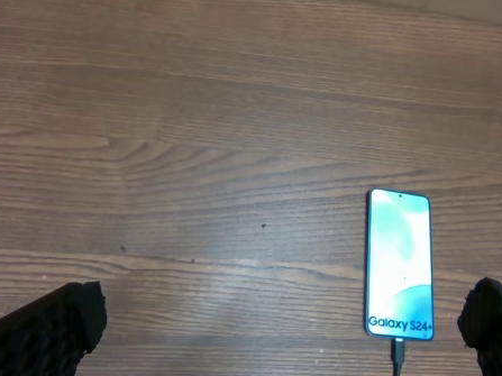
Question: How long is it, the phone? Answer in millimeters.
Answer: 156 millimetres

